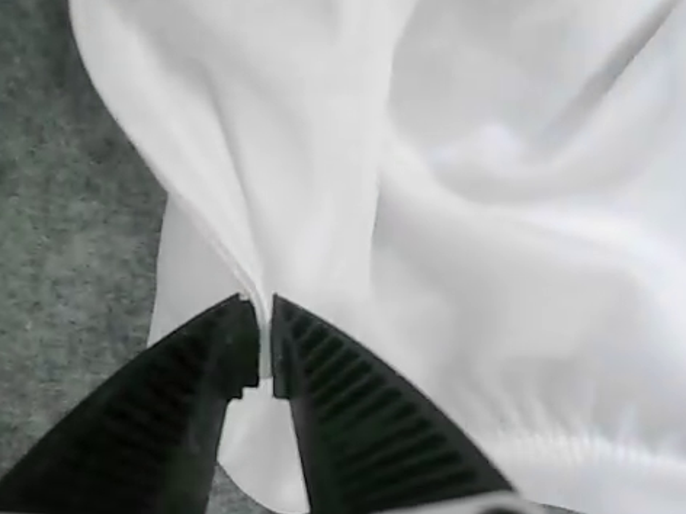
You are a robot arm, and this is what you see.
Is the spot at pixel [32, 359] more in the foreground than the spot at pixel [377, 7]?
no

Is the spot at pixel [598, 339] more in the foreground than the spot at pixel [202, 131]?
no

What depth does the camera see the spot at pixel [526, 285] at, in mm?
176 millimeters

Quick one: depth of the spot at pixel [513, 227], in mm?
170 millimeters

